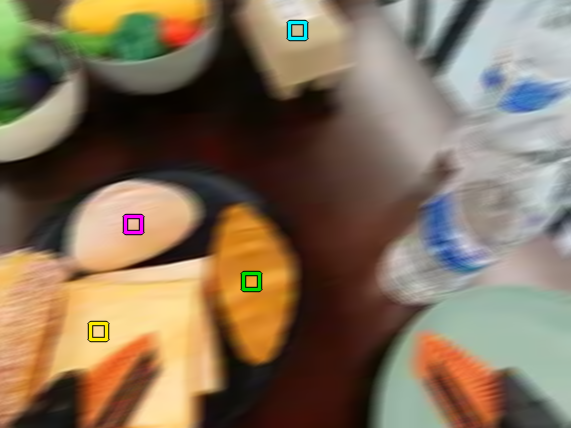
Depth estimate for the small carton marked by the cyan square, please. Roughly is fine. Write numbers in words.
thirteen inches
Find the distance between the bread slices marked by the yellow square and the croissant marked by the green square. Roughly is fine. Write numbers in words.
five inches
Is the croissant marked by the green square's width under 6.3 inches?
yes
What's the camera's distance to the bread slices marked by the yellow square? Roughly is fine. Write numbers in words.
ten inches
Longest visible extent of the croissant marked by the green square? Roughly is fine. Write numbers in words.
five inches
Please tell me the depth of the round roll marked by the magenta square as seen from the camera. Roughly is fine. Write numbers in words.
ten inches
